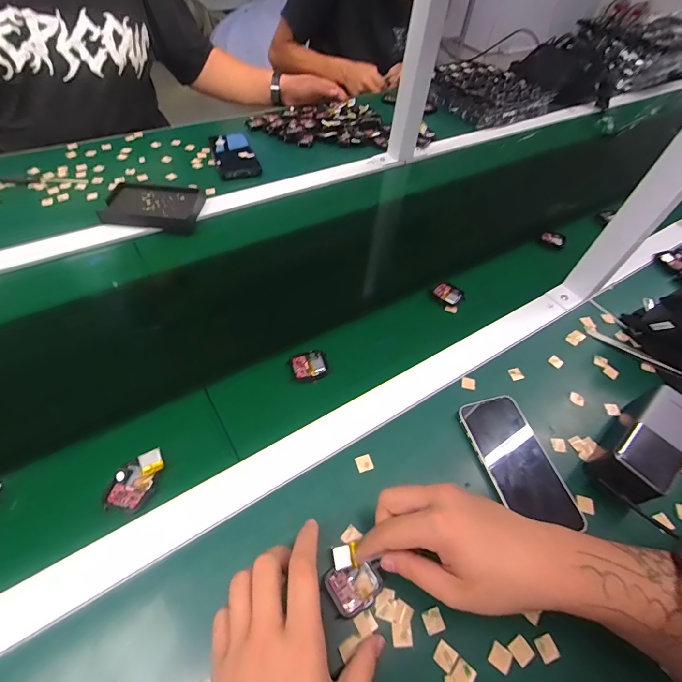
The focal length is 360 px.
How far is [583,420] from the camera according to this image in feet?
1.382

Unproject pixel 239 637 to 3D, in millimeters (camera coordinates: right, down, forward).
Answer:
(-68, 199, 244)

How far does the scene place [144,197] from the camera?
0.585 metres

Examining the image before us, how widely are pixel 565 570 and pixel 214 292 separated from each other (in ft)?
3.320

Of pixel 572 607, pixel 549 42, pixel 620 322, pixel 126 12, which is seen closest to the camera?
pixel 572 607

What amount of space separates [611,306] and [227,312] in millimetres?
925

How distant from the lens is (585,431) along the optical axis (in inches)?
16.24

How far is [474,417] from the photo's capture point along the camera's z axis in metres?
0.400

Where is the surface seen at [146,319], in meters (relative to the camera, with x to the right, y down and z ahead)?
(-0.537, -0.058, 1.006)

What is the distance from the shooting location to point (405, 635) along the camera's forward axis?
29.2 cm

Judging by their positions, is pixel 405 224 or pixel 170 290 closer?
pixel 405 224

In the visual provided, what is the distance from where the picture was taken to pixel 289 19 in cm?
107.1

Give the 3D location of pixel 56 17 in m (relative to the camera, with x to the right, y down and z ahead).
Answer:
(-0.509, -0.578, 0.650)

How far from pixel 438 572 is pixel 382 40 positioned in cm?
144.6

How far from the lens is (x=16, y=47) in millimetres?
643

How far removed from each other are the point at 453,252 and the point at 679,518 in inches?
22.39

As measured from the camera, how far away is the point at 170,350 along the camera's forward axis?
1019 mm

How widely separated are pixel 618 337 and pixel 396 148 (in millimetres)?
539

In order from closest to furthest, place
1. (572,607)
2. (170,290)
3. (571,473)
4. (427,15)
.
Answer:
(572,607) < (571,473) < (427,15) < (170,290)

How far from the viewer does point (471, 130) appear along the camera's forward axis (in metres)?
0.934

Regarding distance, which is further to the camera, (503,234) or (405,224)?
(405,224)

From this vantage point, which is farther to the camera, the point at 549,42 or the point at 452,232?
the point at 549,42

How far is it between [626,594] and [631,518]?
0.450ft
